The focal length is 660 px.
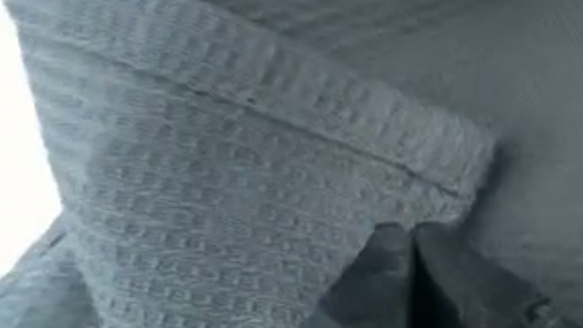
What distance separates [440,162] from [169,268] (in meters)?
0.05

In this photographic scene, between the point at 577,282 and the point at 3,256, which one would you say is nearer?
the point at 577,282

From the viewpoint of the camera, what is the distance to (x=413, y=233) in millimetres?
98

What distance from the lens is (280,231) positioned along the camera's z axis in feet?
0.40

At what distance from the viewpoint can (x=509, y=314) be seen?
0.07 meters

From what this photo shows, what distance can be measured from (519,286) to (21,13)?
0.10 meters

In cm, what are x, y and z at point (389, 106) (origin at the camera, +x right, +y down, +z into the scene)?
(1.9, -1.1, 12.2)

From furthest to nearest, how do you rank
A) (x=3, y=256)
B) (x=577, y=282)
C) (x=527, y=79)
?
(x=3, y=256) → (x=527, y=79) → (x=577, y=282)

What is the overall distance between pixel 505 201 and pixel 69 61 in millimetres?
84

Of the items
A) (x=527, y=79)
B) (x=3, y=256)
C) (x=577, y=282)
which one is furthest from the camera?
(x=3, y=256)

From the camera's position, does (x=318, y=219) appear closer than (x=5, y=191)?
Yes

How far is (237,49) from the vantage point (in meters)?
0.12

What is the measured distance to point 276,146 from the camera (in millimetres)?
122

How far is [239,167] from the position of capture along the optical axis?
12.1 centimetres

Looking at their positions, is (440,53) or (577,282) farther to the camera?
(440,53)

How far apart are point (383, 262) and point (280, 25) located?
59 mm

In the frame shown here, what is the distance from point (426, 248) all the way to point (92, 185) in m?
0.06

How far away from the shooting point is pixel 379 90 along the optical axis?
0.12 m

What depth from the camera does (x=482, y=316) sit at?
0.07m

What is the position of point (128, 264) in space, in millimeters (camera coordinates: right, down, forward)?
(-29, 18, 119)

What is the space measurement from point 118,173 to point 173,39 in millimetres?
26

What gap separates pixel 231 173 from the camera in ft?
0.40

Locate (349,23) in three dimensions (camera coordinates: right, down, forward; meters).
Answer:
(0.012, -0.028, 0.130)
